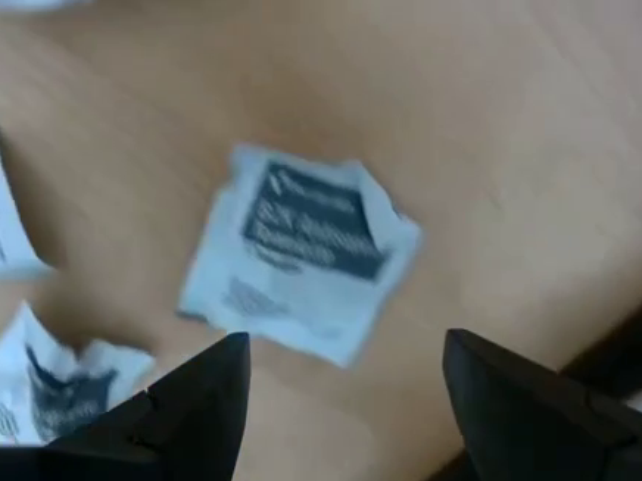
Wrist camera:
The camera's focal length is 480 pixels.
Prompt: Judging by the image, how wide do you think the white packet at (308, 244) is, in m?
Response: The estimated width of the white packet at (308, 244) is 0.050 metres.

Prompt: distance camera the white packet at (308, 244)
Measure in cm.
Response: The depth of the white packet at (308, 244) is 11.3 centimetres.

